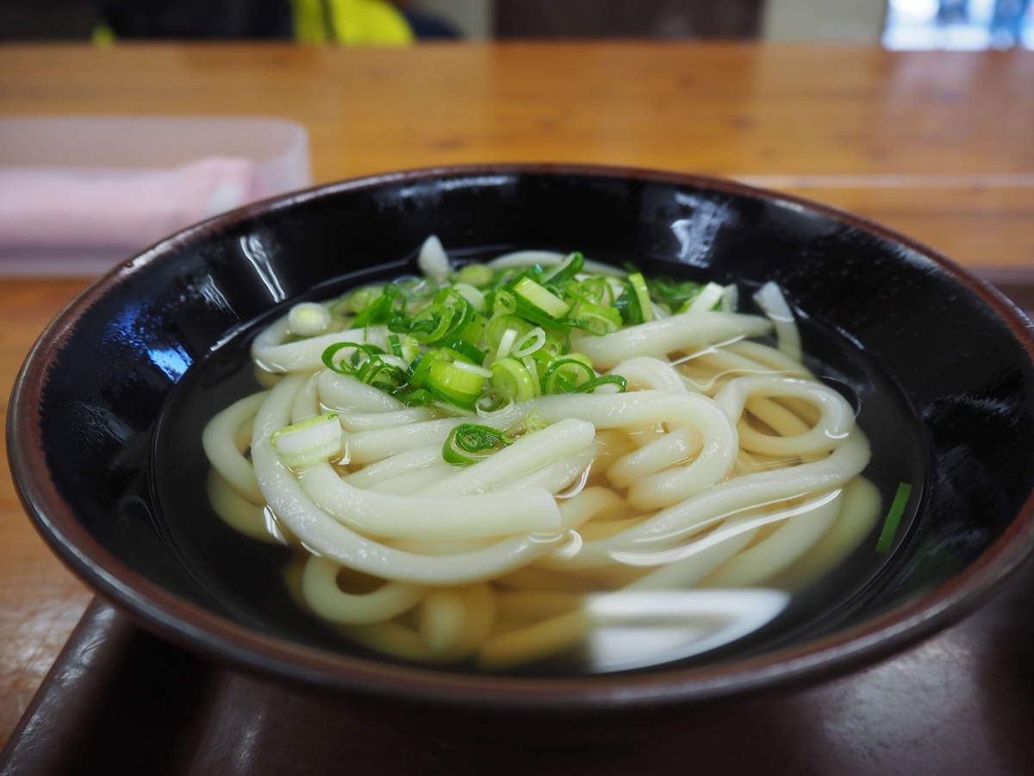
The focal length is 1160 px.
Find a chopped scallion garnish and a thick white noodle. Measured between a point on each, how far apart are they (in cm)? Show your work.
Chopped scallion garnish: pixel (893, 517), depth ≈ 21.1 cm
Thick white noodle: pixel (719, 509), depth ≈ 21.5 cm
Difference in the image plane ≈ 3.1 cm
Depth difference = 21.5 - 21.1 = 0.4 cm
Distance = √(difference in the image plane² + depth difference²) = √(3.1² + 0.4²) = 3.1 cm
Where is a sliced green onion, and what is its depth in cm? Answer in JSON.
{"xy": [308, 441], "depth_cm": 22.0}
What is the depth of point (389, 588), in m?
0.201
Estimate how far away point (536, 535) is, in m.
0.209
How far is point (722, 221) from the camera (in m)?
0.272
